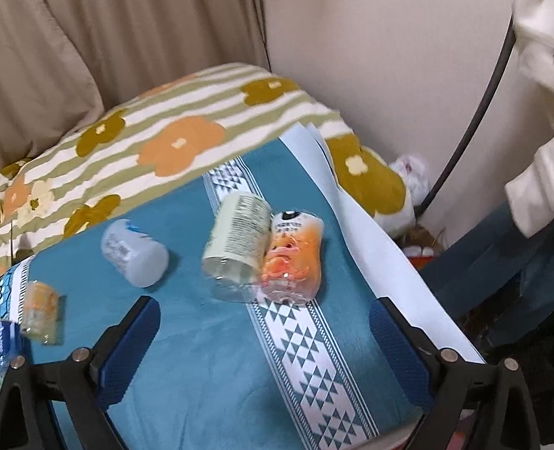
Tell me if point (59, 333) is beyond 10 cm from the camera. Answer in JSON.
Answer: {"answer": true}
Tell me if point (136, 138) is beyond 200 cm from the camera. Answer in JSON.
Answer: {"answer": false}
Tell me if point (442, 287) is beyond 90 cm from the camera. Answer in JSON.
Answer: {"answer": false}
Tell me if point (332, 366) is beyond 50 cm from the camera. Answer in JSON.
Answer: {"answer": false}
Tell me if point (284, 8) is beyond 130 cm from the camera. Answer in JSON.
Answer: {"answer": false}
Tell me if point (56, 329) is beyond 13 cm from the camera. Answer in JSON.
Answer: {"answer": true}
distance camera point (354, 60)
In cm, please. Answer in JSON.
Answer: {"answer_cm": 73.4}
Can you measure point (442, 287) to point (136, 138) in cm? Answer in JSON.
Answer: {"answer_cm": 100.9}
